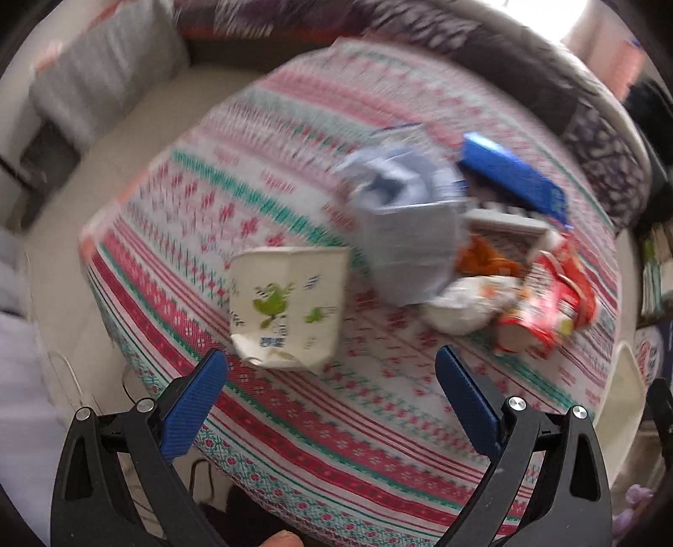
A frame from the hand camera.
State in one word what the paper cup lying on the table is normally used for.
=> Drinking
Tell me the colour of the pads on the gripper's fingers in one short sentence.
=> The pads are blue.
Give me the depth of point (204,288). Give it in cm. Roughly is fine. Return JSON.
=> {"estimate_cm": 19}
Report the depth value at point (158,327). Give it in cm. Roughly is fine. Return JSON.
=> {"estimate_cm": 18}
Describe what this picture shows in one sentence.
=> A gripper with two blue-padded fingers is held over a cloth-covered table scattered with a flattened paper cup, crumpled white and red items, and a blue box.
